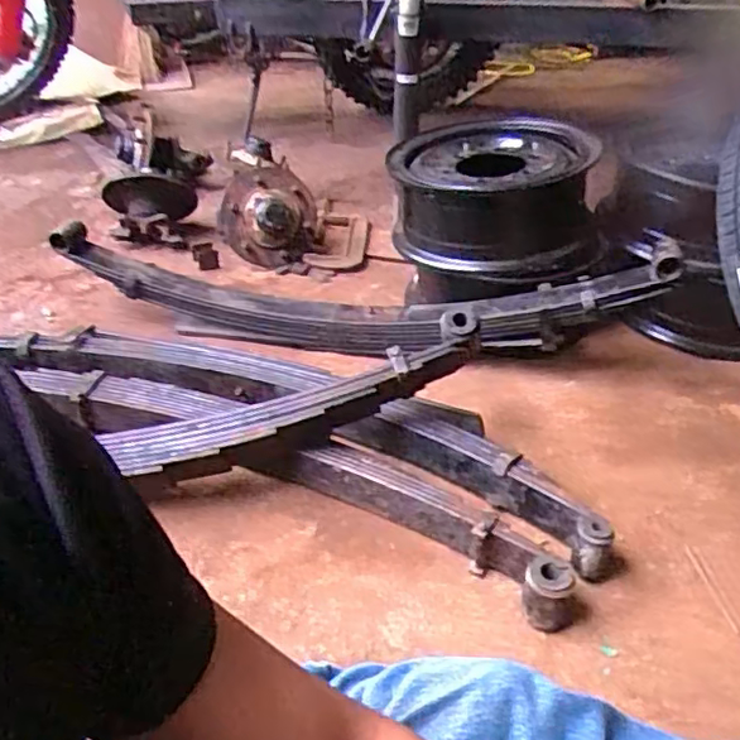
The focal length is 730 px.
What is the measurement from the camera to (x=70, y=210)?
6.437 ft

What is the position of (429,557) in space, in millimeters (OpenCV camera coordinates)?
(86, 269, 1047)

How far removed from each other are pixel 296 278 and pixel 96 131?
1.255 meters

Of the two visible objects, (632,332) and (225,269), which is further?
(225,269)

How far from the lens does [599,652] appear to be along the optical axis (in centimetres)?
93.7

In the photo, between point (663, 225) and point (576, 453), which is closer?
point (576, 453)

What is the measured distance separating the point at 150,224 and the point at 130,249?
91mm

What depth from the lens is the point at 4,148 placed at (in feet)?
8.157

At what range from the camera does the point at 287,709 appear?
350mm

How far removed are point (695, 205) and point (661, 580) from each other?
718 mm

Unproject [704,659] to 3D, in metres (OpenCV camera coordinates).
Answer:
(0.425, 0.369, 0.928)

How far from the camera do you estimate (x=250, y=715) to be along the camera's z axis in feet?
1.135

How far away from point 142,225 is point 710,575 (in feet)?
4.764

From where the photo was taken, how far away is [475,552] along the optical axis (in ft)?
3.378

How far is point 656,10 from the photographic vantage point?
1.593 meters

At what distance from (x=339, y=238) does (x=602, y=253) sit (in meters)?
0.767

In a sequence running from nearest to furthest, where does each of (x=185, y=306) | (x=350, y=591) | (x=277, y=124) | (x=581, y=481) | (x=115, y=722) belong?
1. (x=115, y=722)
2. (x=350, y=591)
3. (x=581, y=481)
4. (x=185, y=306)
5. (x=277, y=124)

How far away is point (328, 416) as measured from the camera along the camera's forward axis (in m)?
1.093

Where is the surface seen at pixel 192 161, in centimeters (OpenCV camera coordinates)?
(-49.4, -58.2, 203.0)

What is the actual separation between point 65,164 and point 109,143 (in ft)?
0.538

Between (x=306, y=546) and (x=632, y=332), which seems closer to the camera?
(x=306, y=546)

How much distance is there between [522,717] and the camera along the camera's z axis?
550mm

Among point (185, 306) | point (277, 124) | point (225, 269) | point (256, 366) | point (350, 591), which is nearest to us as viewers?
point (350, 591)
